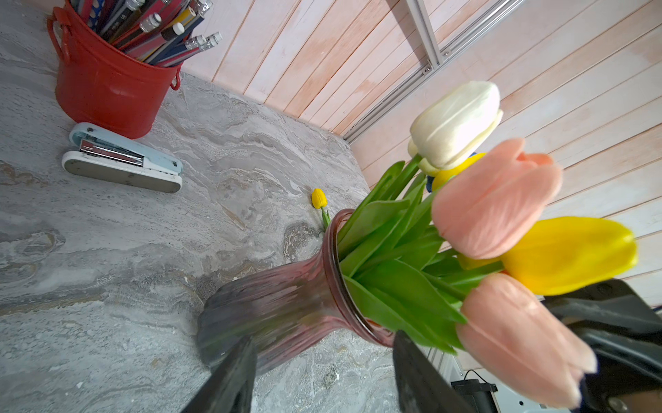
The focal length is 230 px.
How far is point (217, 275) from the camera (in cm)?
30.7
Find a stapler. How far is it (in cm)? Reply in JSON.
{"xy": [111, 158], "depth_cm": 24.9}
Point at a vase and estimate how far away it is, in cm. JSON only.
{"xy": [290, 303], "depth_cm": 19.0}
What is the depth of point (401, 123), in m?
0.813
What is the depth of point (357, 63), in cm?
61.8
